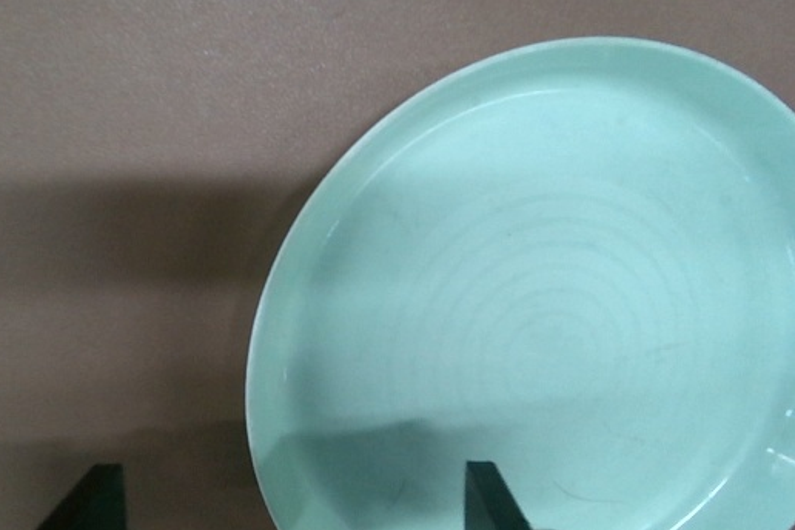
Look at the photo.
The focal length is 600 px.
The in-plane displacement between the gripper axis and the pale green plate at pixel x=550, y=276 amounts to 7.4 centimetres to the right and 5.4 centimetres up.
The photo places the pale green plate at a depth of 17.4 centimetres.
